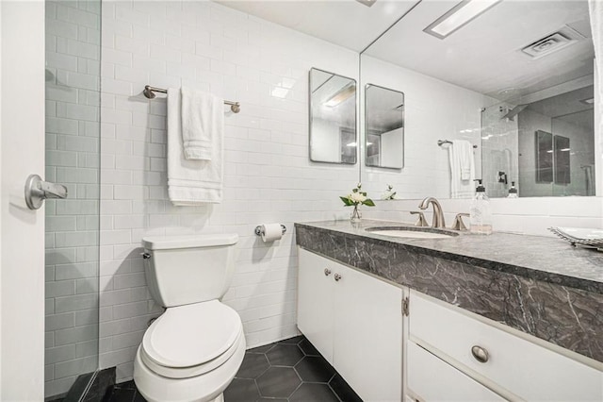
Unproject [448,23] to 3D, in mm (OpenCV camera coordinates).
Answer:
(893, -1083, 1540)

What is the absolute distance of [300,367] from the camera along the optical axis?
153 centimetres

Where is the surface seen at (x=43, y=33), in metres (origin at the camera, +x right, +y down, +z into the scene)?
(-0.57, -0.37, 0.56)

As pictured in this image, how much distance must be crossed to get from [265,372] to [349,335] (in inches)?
24.9

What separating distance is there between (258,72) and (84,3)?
3.07ft

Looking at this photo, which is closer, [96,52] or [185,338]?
[185,338]

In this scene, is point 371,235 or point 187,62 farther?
point 187,62

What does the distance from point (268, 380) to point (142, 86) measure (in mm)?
1814

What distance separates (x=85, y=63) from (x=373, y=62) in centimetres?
192

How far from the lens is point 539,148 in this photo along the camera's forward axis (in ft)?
3.62

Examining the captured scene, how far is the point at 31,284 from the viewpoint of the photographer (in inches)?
19.3

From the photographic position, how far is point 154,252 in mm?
1281

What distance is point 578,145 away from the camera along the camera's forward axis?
101 cm

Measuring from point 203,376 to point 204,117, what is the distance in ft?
4.23

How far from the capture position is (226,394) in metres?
1.31

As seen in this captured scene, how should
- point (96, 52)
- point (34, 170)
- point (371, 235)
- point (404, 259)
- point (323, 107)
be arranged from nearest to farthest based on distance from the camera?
point (34, 170), point (404, 259), point (371, 235), point (96, 52), point (323, 107)

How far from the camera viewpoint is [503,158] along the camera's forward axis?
4.06 ft

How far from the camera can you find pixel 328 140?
6.61 feet

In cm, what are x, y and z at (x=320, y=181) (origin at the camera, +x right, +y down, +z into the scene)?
(15, -15, 198)

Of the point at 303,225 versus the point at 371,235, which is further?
the point at 303,225

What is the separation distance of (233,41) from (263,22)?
286 millimetres

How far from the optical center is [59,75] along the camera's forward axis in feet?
3.51

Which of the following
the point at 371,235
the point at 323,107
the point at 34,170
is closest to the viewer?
the point at 34,170
